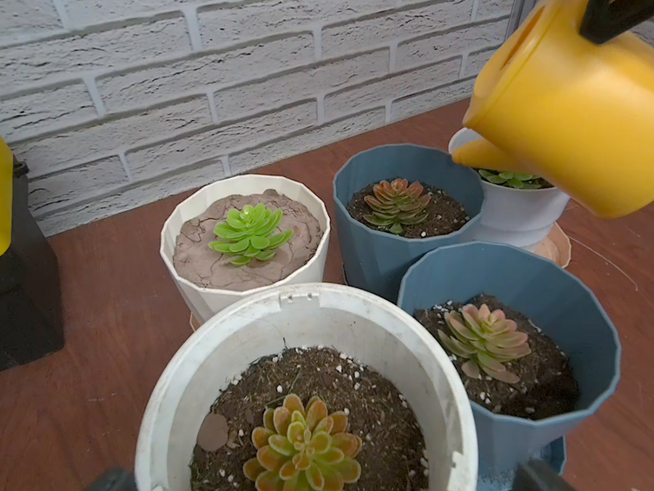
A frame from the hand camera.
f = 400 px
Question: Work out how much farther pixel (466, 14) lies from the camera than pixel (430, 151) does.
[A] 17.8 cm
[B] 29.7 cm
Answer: [B] 29.7 cm

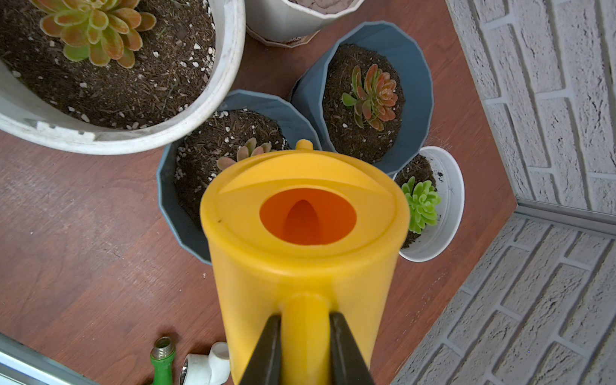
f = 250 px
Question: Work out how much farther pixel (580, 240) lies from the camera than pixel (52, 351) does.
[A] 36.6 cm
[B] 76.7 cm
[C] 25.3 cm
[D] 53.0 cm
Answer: [C] 25.3 cm

